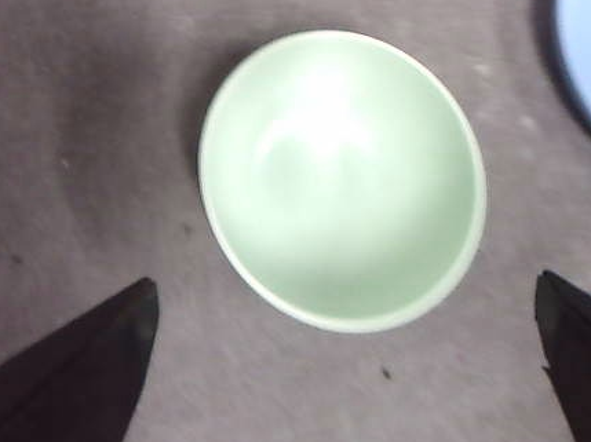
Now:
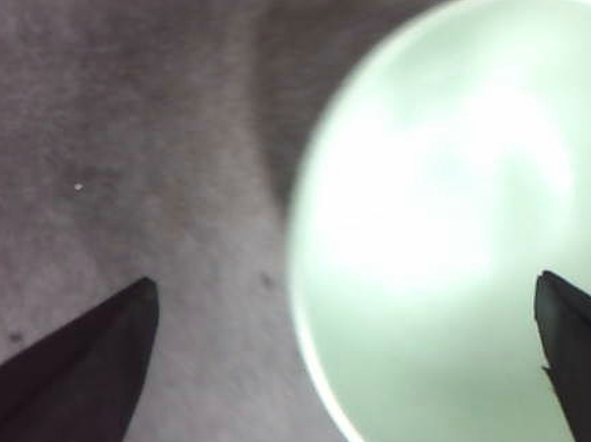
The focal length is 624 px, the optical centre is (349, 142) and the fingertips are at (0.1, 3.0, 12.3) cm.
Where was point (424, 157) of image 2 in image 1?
[282, 145]
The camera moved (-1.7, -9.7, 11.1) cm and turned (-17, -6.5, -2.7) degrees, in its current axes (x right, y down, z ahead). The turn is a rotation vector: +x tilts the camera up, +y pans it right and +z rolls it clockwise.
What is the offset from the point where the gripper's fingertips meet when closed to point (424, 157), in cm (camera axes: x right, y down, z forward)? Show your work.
In image 1: (282, 145)
Lens distortion: small
Without the rotation = (282, 145) rotated by (17, 6.5, 2.7) degrees = (357, -47)
Parallax in y = -47 - 157 = -204 px
Pixels from centre = -47 - 142 = -189 px
Depth = (focal length * move down - pixels from centre * move ahead) / parallax = (624 * (-9.7) - (-189) * 11.1) / (-204) = (-6052.8 - (-2097.9)) / (-204) = -3954.9 / (-204) = 19.4 cm
Right of the camera = (x - centre x) * depth / focal length = (424 - 349) * 19.4 / 624 = 2.3 cm
Down from the camera = (y - centre y) * depth / focal length = (157 - 142) * 19.4 / 624 = 0.5 cm
Offset = (right, down, depth) - fingertips = (2.3, 0.5, 19.4) - (0.1, 3.0, 12.3) = (2.2, -2.5, 7.1) cm
Between the fingers? no
